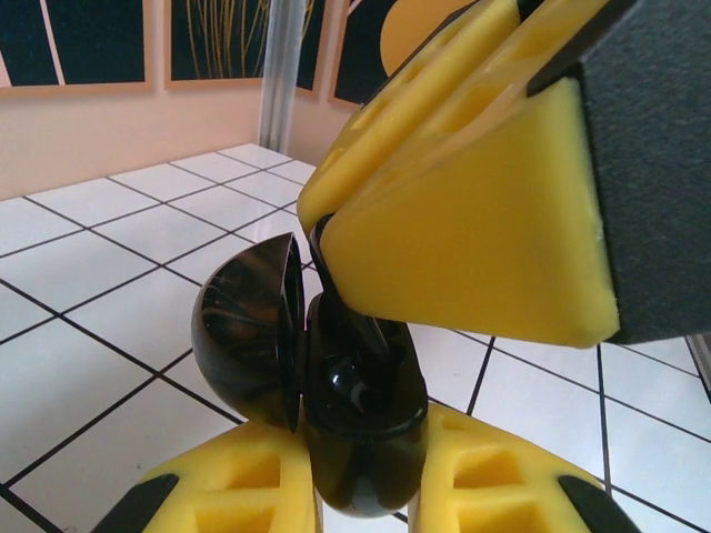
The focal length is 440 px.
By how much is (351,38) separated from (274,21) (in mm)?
132

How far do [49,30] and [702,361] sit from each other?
2.475 feet

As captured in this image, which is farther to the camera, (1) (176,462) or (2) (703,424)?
(2) (703,424)

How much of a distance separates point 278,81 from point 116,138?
0.32 meters

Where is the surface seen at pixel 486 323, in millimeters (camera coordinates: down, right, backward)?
(8, 18, -61)

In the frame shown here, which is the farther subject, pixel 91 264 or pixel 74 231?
pixel 74 231

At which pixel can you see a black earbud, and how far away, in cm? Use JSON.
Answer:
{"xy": [352, 381], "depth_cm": 7.2}

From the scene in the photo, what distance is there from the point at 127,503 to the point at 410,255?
49 mm

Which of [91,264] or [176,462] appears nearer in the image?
[176,462]

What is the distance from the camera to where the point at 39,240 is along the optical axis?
0.41 meters

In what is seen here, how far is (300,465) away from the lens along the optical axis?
0.06 metres

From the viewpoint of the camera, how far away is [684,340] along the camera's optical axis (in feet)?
1.62

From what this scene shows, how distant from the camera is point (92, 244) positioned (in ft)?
1.36

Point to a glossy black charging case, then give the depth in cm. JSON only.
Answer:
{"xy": [367, 445], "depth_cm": 6.3}

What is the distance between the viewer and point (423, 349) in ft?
1.26

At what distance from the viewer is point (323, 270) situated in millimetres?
74

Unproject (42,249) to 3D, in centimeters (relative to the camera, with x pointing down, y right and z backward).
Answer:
(-1.8, -28.2, -39.4)

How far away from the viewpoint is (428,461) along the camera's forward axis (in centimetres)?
6.6

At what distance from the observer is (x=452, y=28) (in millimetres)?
96
